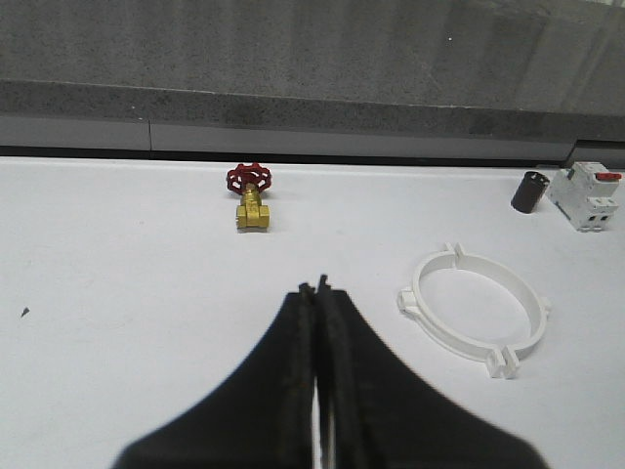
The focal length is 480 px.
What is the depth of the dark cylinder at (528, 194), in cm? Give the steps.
True size ≈ 5.1 cm
Endpoints: (520, 210), (539, 173)
Size in the image = √((539 - 520)² + (210 - 173)²) = 42 px
Distance from the camera = focal length × true size / size in the image = 480 × 5.1 / 42 = 58.3 cm
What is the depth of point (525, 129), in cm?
66.2
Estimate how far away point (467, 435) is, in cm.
6.2
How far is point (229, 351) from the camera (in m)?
0.404
